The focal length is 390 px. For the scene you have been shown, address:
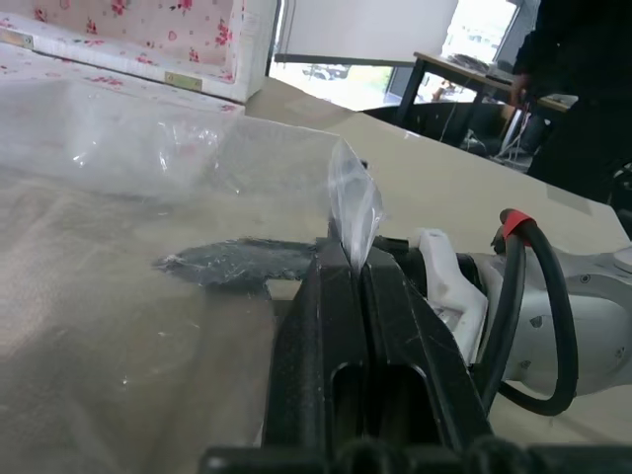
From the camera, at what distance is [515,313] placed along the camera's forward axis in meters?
0.121

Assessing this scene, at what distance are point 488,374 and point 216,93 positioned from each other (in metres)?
0.399

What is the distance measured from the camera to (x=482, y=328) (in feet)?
0.429

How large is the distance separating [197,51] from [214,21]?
0.041 meters

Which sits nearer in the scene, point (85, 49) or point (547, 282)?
point (547, 282)

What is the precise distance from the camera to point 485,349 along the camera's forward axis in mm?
121

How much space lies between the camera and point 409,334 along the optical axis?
65 millimetres

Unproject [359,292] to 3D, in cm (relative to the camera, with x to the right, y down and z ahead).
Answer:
(0.8, 1.1, 7.5)

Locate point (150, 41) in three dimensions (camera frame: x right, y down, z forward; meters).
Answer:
(-0.201, -0.239, 0.471)

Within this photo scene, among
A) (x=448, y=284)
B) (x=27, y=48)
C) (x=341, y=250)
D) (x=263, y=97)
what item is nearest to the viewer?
(x=341, y=250)

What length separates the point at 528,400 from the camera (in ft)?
0.517

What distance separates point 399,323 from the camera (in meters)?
0.066

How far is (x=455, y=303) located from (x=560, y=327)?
1.43 inches

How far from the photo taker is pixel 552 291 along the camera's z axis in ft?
0.423

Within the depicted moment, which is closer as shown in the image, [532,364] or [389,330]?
[389,330]

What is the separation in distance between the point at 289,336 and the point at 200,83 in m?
0.409

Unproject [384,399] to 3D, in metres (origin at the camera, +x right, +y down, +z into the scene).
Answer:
(0.011, 0.026, 0.063)

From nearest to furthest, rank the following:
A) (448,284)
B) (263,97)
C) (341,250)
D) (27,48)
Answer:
(341,250) < (448,284) < (27,48) < (263,97)

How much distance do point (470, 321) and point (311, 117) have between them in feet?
1.481

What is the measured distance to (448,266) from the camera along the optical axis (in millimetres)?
143

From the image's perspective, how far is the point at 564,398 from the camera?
5.43 inches

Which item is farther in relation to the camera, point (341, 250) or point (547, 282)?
point (547, 282)
